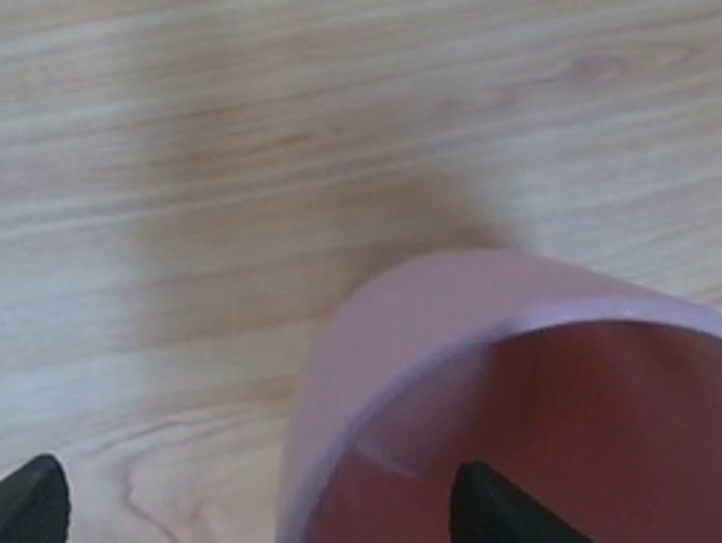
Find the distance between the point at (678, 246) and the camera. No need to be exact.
23cm
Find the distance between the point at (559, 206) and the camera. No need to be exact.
23cm
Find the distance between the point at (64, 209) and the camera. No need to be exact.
21cm
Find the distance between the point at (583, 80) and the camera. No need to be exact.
22cm
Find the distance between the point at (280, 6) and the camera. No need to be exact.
21cm
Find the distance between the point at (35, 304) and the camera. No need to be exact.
22cm
